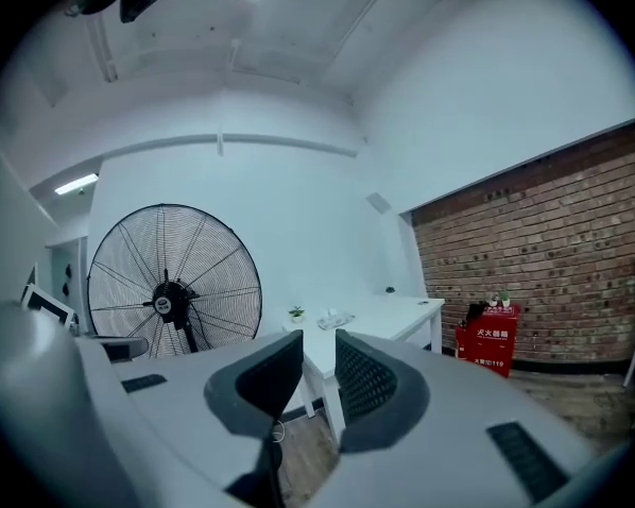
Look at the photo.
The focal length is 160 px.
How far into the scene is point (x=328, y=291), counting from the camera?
It's about 1.106 metres away.
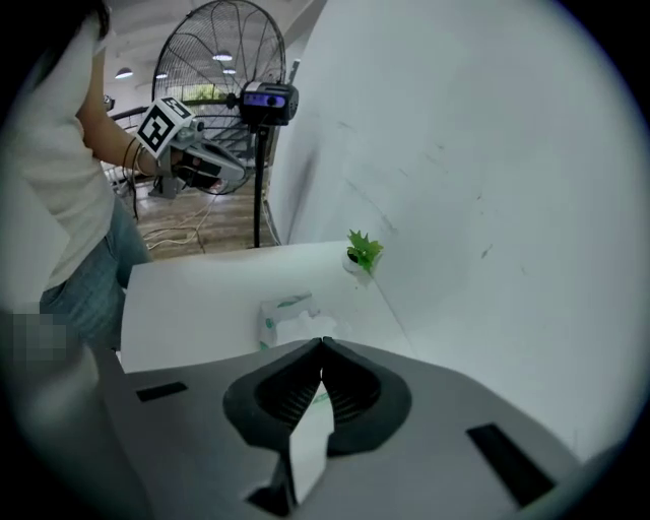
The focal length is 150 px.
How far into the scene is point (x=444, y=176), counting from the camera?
It's about 0.224 metres away.
